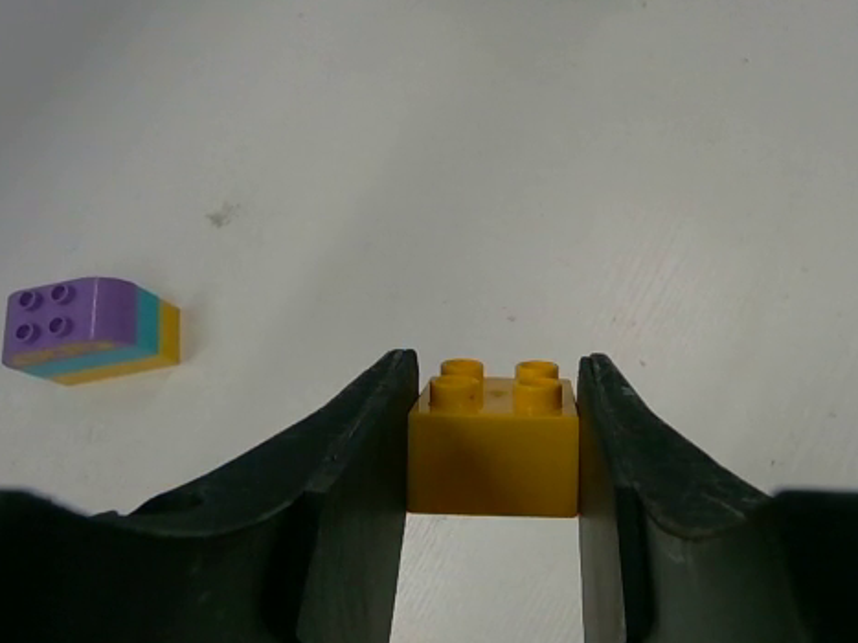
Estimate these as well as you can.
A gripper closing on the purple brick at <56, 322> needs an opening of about 3 centimeters.
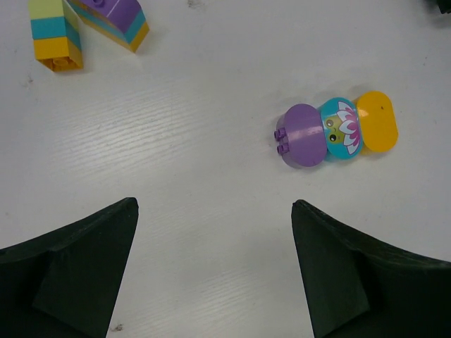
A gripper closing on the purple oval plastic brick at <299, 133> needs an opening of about 5 centimeters.
